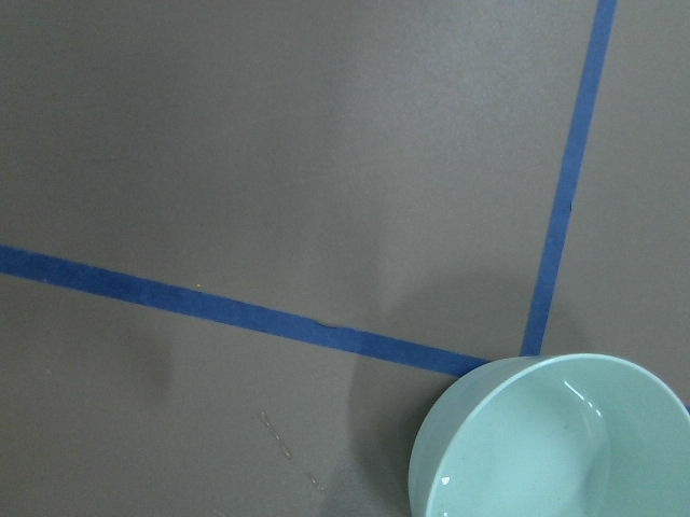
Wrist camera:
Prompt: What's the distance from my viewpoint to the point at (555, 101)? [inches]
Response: about 8.9 in

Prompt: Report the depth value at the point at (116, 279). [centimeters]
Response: about 18.7 cm

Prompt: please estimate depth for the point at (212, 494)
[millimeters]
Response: about 197 mm

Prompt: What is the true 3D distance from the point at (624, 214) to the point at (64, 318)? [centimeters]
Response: about 24.5 cm

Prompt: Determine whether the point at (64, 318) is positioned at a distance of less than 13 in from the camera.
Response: yes

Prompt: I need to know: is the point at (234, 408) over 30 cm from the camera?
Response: no

